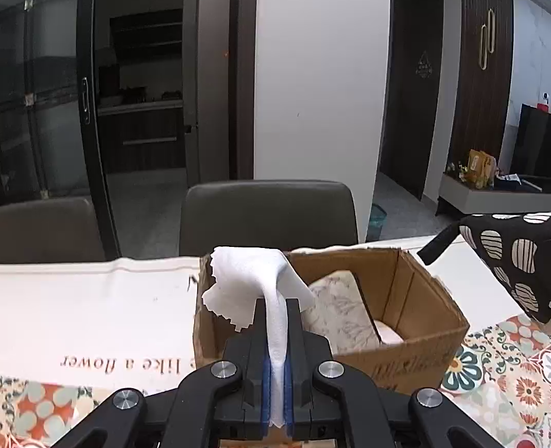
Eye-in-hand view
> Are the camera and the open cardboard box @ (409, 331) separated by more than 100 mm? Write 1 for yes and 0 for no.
1
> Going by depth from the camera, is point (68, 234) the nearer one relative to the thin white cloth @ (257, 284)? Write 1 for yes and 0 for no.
0
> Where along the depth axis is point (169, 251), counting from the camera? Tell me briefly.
About 1962 mm.
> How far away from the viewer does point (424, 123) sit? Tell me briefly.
It's about 2696 mm away.
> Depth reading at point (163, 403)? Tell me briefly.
About 67 mm from the camera.
